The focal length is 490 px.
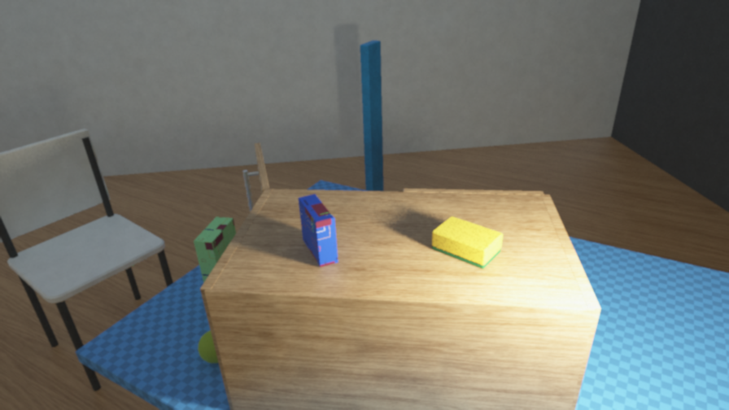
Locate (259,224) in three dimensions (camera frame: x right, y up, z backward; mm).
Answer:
(-176, -32, -818)

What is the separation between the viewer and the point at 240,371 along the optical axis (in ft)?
2.41

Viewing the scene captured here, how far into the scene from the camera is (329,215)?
0.68m

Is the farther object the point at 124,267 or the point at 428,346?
the point at 124,267

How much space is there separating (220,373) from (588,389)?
2.032 ft

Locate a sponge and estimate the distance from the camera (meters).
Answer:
[467, 242], 0.689 meters

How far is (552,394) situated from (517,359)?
85mm

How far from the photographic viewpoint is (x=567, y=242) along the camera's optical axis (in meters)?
0.74

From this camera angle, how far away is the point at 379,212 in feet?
2.75

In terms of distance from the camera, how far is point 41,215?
1.91 m

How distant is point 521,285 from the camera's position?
0.65m

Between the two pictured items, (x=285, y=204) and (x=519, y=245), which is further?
(x=285, y=204)

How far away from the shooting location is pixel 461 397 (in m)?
0.71

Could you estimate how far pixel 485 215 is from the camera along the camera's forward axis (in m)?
0.82

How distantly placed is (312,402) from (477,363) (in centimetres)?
26.2

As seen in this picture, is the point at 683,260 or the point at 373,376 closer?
the point at 373,376

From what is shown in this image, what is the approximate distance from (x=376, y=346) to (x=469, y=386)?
147mm

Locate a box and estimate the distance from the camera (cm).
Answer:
(318,229), 67.4 cm

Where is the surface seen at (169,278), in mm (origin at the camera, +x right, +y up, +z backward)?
(-790, -299, -1987)
